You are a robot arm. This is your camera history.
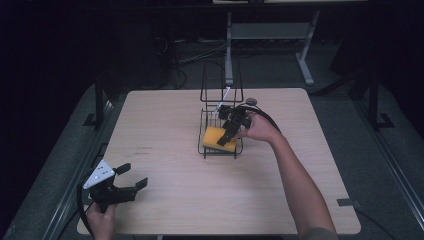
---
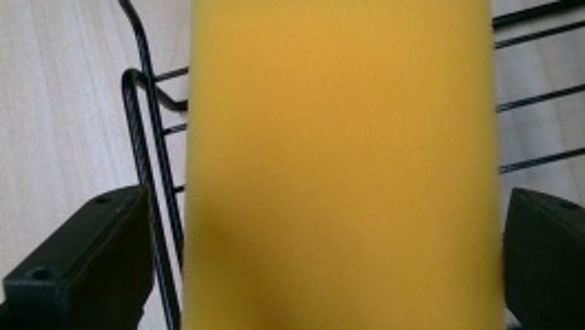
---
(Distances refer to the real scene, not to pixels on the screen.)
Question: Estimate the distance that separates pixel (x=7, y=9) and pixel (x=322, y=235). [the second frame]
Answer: 17.4 cm

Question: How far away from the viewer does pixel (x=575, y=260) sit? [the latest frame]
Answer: 7.5 cm

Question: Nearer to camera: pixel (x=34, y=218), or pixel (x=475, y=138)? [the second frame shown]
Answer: pixel (x=475, y=138)

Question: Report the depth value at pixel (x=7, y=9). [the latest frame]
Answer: 19.5 cm

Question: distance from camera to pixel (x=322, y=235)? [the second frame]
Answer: 10.2 cm

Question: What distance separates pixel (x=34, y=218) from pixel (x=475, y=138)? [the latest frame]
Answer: 16.6 cm

